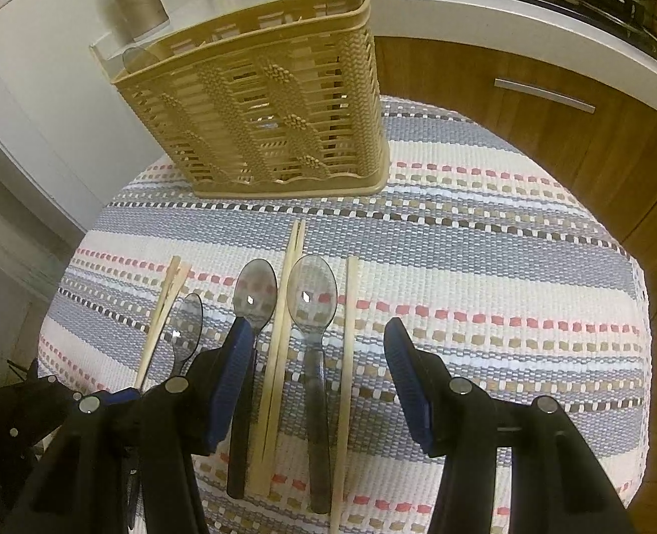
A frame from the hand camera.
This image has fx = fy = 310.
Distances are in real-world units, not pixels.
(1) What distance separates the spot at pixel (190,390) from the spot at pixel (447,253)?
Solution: 7.2 in
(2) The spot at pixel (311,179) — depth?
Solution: 9.2 in
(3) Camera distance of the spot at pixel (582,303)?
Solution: 6.5 in
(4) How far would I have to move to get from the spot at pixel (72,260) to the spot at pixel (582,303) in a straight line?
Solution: 20.5 in
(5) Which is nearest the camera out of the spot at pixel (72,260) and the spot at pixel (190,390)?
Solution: The spot at pixel (190,390)
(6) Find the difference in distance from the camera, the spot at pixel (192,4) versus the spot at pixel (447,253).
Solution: 8.7 in
